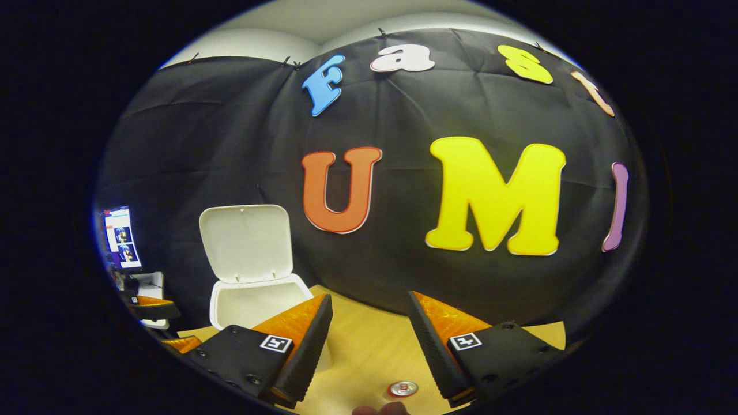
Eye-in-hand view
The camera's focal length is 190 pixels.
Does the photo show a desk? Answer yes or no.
Yes.
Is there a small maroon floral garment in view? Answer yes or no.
No.
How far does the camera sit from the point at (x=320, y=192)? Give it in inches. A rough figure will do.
24
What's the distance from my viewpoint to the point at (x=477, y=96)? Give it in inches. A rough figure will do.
14
